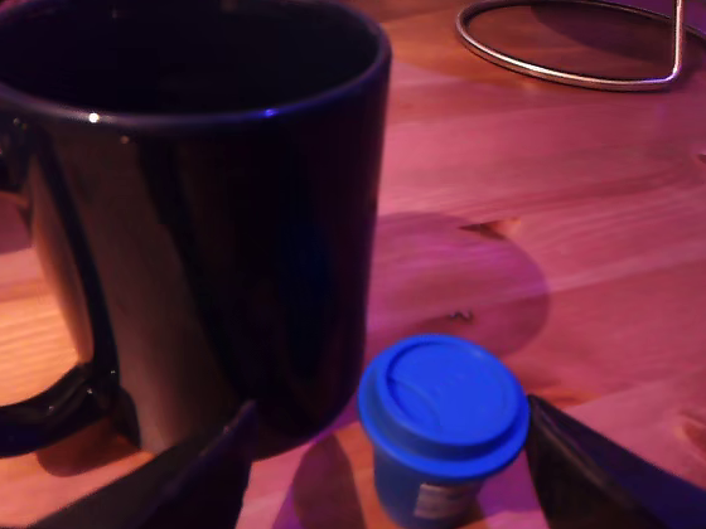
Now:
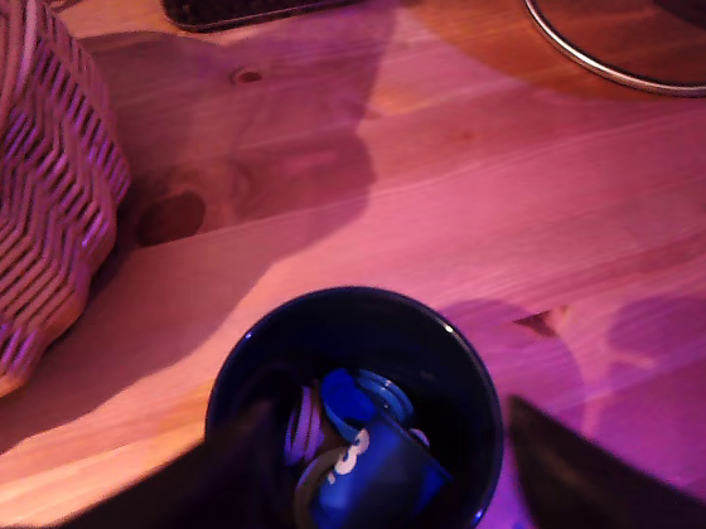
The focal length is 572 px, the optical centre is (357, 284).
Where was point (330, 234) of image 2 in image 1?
hidden
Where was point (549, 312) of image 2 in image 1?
[497, 222]
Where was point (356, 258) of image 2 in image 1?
hidden
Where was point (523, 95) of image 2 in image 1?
[464, 86]
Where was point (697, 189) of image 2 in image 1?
[650, 145]
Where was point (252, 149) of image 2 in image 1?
hidden
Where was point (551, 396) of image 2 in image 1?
[505, 287]
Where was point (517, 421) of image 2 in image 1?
on the gripper
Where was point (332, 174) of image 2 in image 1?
hidden
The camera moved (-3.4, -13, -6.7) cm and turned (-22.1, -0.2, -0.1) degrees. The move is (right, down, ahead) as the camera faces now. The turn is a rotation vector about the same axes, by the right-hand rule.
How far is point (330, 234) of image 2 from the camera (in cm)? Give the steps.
Same point in image 1: hidden, so can't triangulate
Depth ≈ 29.5 cm
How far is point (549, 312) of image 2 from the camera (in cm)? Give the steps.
Same point in image 1: (497, 222)
Lens distortion: small
Without the rotation = (497, 222) rotated by (22.1, 0.2, 0.1) degrees = (518, -24)
Disparity in y = -24 - 312 = -336 px
Pixels from centre = -24 - 284 = -308 px
Depth = (focal length × move down - pixels from centre × move ahead) / disparity = (572 × (-13) - (-308) × (-6.7)) / (-336) = (-7436 - 2063.6) / (-336) = -9499.6 / (-336) = 28.3 cm
